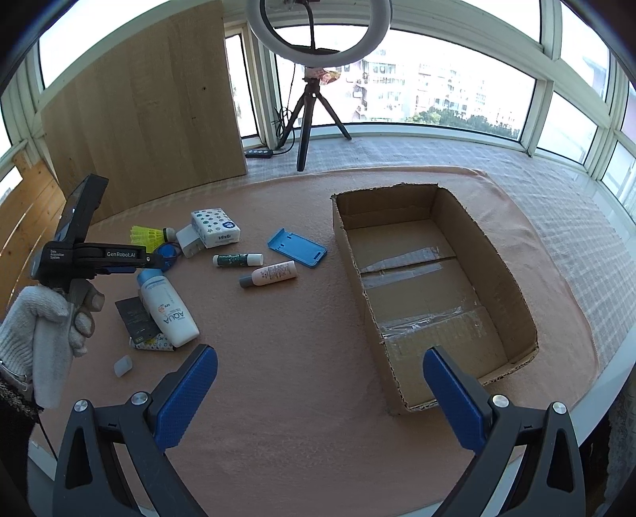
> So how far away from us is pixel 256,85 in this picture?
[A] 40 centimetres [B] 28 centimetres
A
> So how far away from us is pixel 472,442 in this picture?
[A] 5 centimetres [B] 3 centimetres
A
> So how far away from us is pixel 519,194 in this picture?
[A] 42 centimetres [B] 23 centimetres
A
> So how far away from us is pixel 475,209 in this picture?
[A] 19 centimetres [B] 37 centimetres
B
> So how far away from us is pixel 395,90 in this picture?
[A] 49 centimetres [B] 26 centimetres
A
